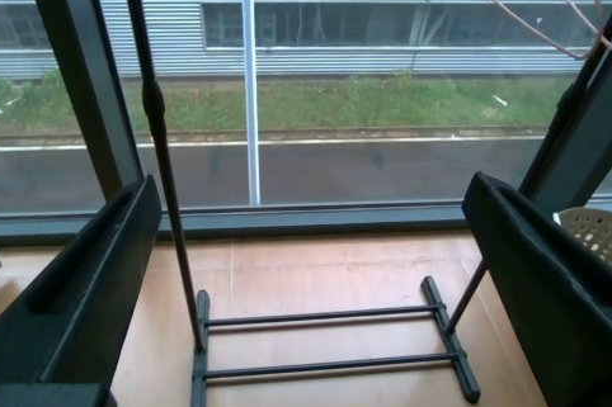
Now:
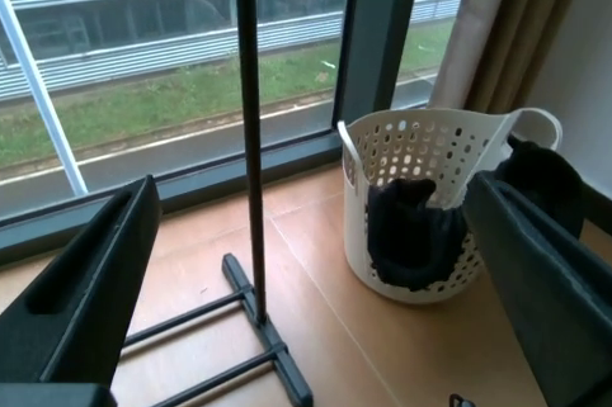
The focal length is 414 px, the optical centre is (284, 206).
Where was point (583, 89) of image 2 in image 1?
out of view
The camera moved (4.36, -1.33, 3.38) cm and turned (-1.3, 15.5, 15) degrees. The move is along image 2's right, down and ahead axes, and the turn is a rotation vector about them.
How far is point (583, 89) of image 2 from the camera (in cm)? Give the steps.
Same point in image 1: out of view, so can't triangulate
Depth ≈ 109.7 cm
